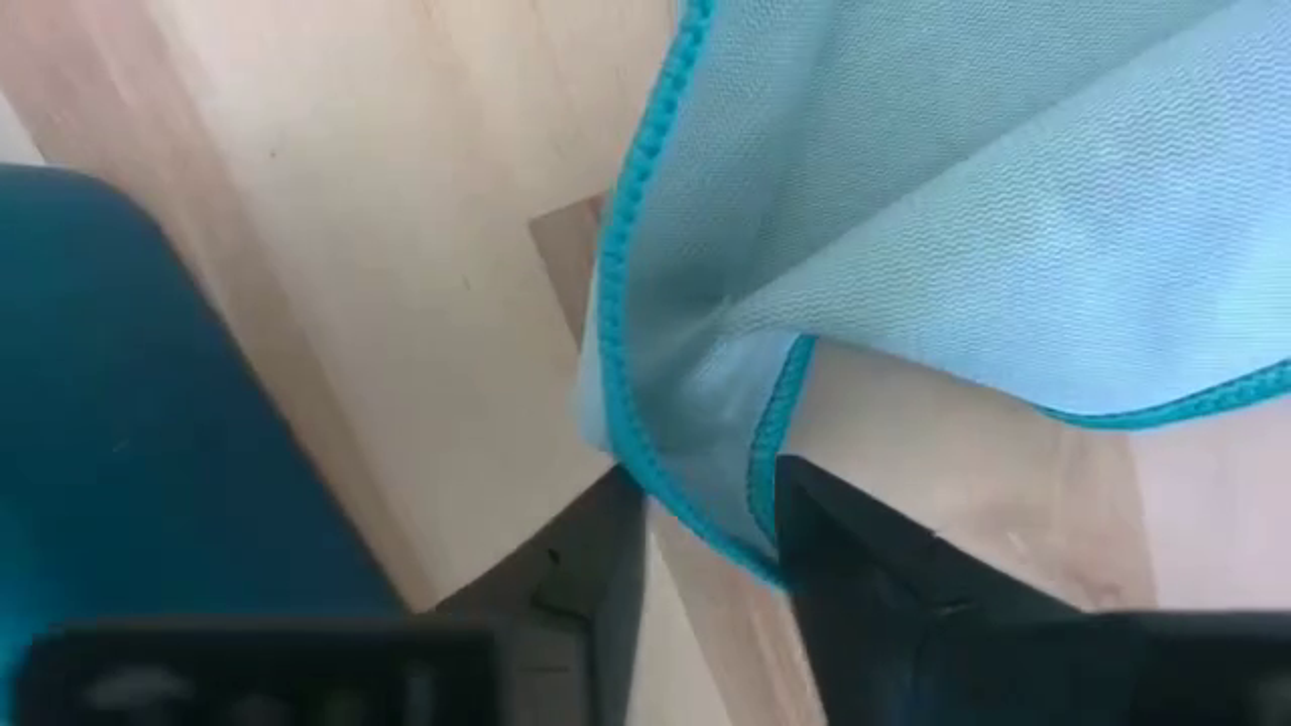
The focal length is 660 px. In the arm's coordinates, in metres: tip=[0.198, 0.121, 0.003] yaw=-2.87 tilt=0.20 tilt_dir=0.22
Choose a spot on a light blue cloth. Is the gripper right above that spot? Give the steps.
Light blue cloth: at (961, 184)
Spot straight below the gripper: (712, 478)
Gap right in the picture ≈ 0.033 m
Gap up in the picture ≈ 0.047 m
Picture right, in the arm's axes = (cos(yaw), sin(yaw)) = (cos(-2.87), sin(-2.87)) = (-0.963, -0.268)
Picture up, in the arm's axes = (-sin(yaw), cos(yaw)) = (0.268, -0.963)
Move = gap right × picture right + gap up × picture up = 0.033 × (-0.963, -0.268) + 0.047 × (0.268, -0.963) = (-0.019, -0.054) m
Goal = tip + move = (0.198, 0.121) + (-0.019, -0.054) = (0.179, 0.067) m
Length of the move = √((-0.019)² + (-0.054)²) = 0.057 m
Lined up (within 0.02 m)? 0.057 ≥ 0.02, so no
